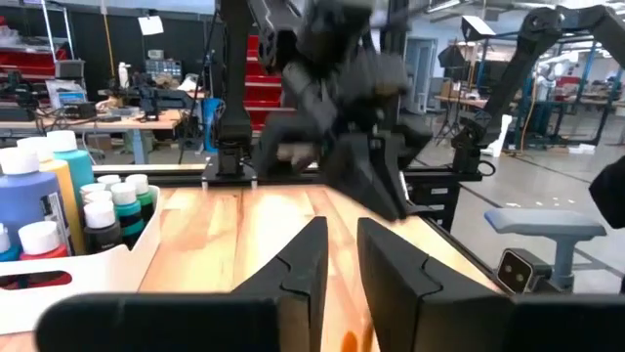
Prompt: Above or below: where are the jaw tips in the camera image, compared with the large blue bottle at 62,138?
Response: Below.

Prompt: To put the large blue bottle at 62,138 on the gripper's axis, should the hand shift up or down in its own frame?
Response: Down.

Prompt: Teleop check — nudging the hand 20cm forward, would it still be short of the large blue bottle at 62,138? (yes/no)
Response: Yes.

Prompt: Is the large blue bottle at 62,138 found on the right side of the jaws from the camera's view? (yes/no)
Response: No.

